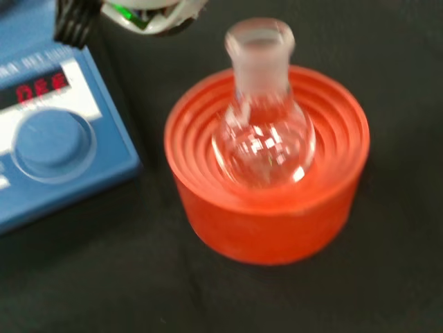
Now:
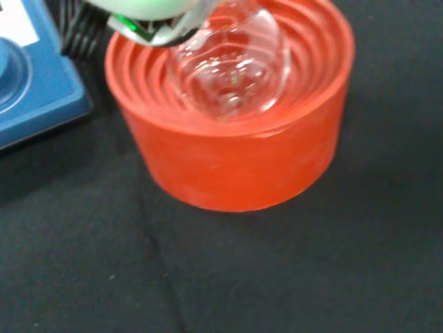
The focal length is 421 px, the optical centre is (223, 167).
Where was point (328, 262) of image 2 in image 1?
[345, 313]
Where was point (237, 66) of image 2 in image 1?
[272, 150]
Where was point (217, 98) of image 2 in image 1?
[253, 173]
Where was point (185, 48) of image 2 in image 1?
[228, 133]
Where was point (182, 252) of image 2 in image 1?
[222, 301]
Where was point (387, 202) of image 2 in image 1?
[395, 260]
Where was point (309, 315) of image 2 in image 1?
out of view
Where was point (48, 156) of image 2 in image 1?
[104, 209]
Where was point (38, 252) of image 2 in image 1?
[101, 297]
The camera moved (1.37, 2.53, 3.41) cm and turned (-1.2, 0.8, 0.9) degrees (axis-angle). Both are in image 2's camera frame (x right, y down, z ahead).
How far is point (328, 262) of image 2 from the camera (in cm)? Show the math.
In image 1: (345, 313)
Lens distortion: small
Corrected for the turn = (345, 313) rotated by (1.2, -0.8, -0.9) degrees = (340, 301)
Disparity in y = 301 − 262 = 39 px
Pixels from centre = 301 − 167 = 134 px
Depth = (focal length × move down − pixels from centre × move ahead) ÷ disparity = (421 × 2.53 − 134 × 3.41) ÷ 39 = (1065.13 − 456.94) ÷ 39 = 608.19 ÷ 39 = 15.6 cm
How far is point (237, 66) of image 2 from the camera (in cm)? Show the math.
In image 1: (272, 150)
Lens distortion: small
Corrected for the turn = (272, 150) rotated by (1.2, -0.8, -0.9) degrees = (266, 140)
Disparity in y = 140 − 66 = 74 px
Pixels from centre = 140 − 167 = -27 px
Depth = (focal length × move down − pixels from centre × move ahead) ÷ disparity = (421 × 2.53 − (-27) × 3.41) ÷ 74 = (1065.13 − (-92.07)) ÷ 74 = 1157.2 ÷ 74 = 15.6 cm
